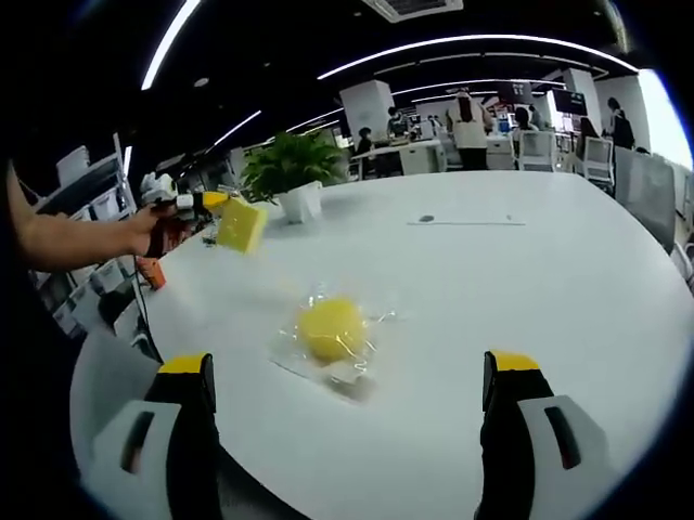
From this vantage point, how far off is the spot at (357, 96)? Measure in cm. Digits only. 464.0
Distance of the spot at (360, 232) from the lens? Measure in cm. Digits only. 59.7
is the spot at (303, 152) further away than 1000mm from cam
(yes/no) no
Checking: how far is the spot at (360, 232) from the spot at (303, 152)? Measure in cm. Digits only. 35.4
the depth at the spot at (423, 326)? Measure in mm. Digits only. 268
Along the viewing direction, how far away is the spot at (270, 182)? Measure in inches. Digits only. 28.5
